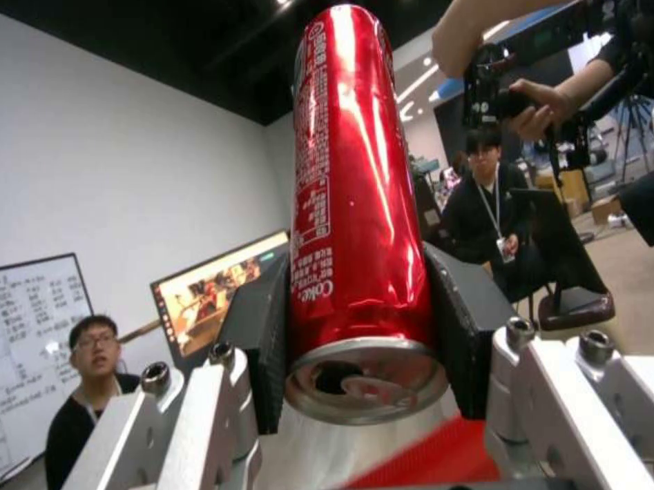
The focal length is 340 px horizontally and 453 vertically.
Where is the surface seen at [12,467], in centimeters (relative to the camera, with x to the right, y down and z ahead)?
(-166.2, 88.2, 173.6)

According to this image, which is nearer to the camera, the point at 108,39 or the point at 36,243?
the point at 36,243

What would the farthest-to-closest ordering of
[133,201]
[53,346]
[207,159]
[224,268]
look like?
1. [207,159]
2. [133,201]
3. [53,346]
4. [224,268]

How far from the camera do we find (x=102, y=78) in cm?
322.1

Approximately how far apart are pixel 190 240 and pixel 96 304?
125.1 centimetres

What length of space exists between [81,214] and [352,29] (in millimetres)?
3153

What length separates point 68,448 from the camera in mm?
1360

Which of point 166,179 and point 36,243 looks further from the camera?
point 166,179

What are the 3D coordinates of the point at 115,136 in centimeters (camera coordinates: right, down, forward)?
(-202.3, -77.9, 317.1)

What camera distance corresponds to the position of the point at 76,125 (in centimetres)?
282.1

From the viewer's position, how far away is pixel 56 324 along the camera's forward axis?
211.5 centimetres

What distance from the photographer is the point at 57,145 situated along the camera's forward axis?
8.586 feet

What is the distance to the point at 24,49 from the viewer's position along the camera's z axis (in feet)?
8.54

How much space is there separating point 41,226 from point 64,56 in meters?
1.31

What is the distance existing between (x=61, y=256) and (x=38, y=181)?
49.6 cm

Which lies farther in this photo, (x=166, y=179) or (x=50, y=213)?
(x=166, y=179)

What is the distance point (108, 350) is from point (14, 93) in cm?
201.9

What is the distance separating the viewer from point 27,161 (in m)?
2.37

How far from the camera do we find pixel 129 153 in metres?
3.26

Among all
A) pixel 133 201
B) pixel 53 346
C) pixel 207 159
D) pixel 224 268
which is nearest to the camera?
pixel 224 268

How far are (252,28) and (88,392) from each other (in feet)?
12.41

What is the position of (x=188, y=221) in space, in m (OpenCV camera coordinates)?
(-1.552, -0.190, 3.744)

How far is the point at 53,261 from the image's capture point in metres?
2.22
